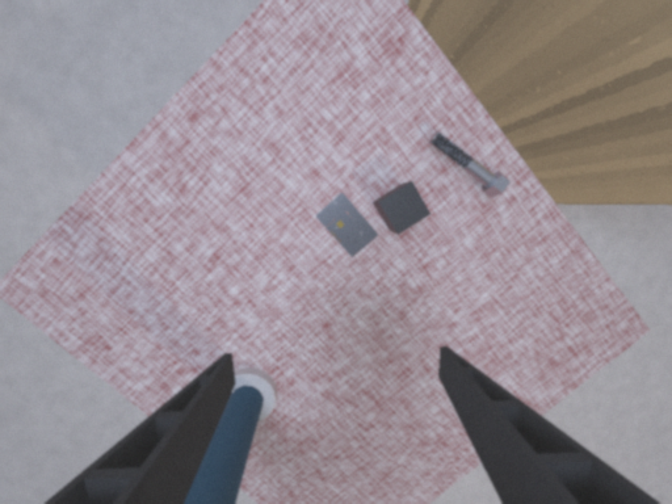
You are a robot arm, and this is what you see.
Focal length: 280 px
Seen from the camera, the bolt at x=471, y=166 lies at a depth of 39 cm.
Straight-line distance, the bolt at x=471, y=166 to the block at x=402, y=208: 12 cm.
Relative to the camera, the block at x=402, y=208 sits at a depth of 37 cm.
